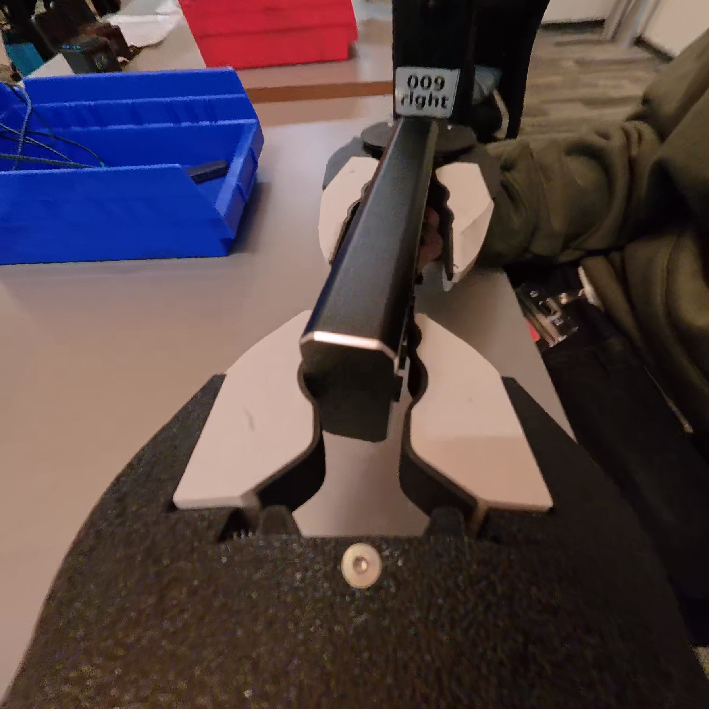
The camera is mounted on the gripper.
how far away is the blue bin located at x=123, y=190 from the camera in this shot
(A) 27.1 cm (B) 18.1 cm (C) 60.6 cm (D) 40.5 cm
A
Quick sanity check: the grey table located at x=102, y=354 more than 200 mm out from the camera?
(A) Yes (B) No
A
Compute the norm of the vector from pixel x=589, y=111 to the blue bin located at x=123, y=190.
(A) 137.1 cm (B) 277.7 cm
B
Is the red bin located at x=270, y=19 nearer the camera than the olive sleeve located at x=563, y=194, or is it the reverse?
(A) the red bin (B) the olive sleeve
B
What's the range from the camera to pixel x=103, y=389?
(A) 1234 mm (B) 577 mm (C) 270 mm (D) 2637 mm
C
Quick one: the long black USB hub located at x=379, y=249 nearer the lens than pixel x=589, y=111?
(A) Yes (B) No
A
